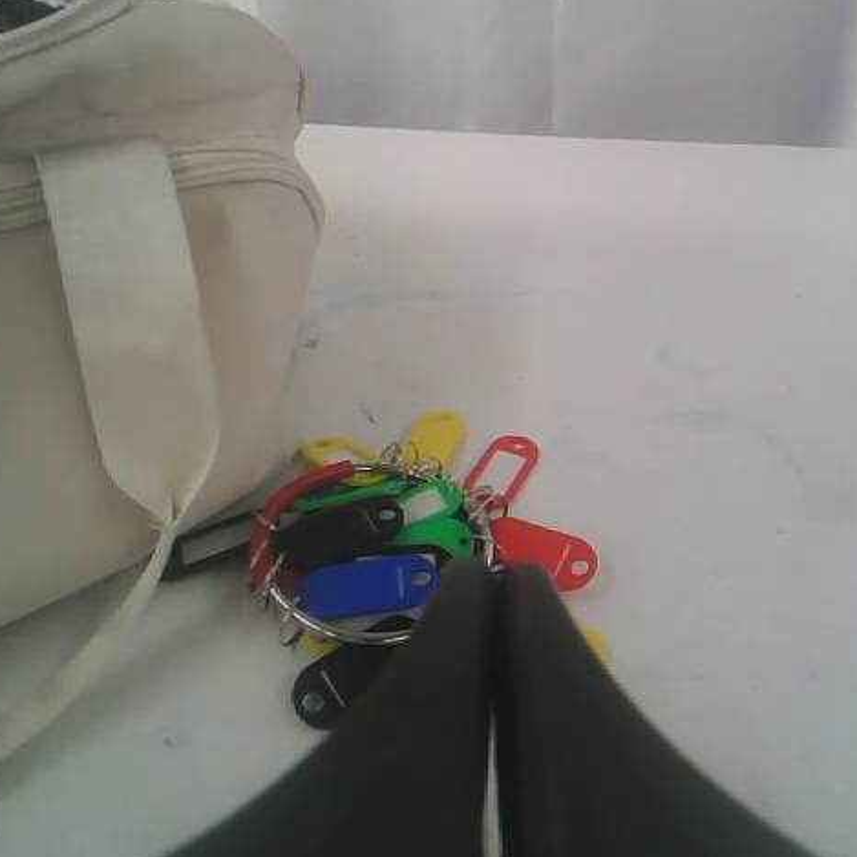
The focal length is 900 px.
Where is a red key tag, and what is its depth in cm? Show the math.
Position in the image: (565, 556)
Endpoints: (493, 536), (595, 572)
Size in pixels = √((595 − 493)² + (572 − 536)²) = 108 px
Real size ≈ 4.2 cm
Distance = focal length × real size / size in pixels = 900 × 4.2 / 108 = 35.0 cm
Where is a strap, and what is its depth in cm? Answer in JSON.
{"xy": [123, 247], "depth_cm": 29.6}
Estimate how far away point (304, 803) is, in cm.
6.5
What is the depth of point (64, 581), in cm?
30.7
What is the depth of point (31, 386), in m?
0.30
